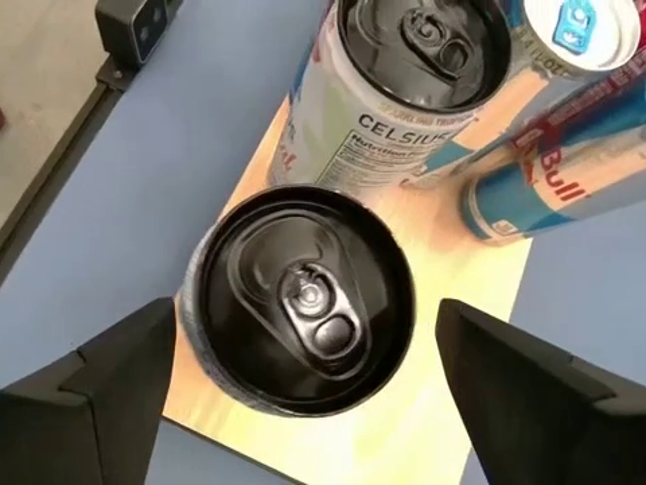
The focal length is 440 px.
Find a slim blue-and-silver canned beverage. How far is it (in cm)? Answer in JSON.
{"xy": [618, 159], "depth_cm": 18.6}
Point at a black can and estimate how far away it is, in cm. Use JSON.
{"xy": [298, 307], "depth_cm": 10.5}
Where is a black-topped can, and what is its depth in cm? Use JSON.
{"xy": [405, 69], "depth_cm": 12.4}
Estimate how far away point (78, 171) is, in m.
0.287
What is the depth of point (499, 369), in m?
0.080
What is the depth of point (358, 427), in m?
0.249
